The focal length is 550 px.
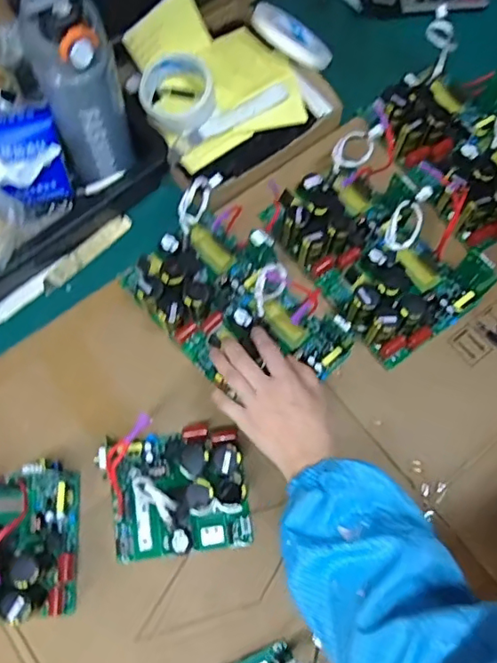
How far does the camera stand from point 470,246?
0.667m

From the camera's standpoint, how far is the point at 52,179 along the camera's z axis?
2.034 ft

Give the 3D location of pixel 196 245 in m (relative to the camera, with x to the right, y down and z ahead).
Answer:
(-0.061, -0.100, 0.649)

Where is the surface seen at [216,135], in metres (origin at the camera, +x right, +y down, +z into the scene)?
(-0.040, -0.242, 0.690)

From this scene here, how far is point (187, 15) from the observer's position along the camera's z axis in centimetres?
68.6

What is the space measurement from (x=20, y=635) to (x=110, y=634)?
8.6 centimetres

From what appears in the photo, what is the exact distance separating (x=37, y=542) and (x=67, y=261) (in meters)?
0.319

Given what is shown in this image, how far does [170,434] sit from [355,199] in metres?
0.355

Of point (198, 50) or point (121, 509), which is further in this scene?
point (198, 50)

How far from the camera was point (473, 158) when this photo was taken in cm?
68.8

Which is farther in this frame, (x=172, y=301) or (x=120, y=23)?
(x=120, y=23)

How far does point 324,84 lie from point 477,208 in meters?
0.253

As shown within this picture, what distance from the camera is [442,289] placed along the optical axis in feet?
2.113

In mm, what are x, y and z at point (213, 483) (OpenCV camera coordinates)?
(-33, 147, 520)

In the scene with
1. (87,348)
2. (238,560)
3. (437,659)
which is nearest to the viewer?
(437,659)

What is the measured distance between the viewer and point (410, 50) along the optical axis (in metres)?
0.805

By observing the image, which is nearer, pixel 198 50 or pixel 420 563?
pixel 420 563

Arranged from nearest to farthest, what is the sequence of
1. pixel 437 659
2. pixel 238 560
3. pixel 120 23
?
1. pixel 437 659
2. pixel 238 560
3. pixel 120 23

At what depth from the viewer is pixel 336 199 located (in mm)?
670

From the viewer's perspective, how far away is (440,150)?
0.679 meters

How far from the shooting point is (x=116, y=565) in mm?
537

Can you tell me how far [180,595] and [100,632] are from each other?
8.3 centimetres

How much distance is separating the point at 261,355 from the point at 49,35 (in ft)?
1.101
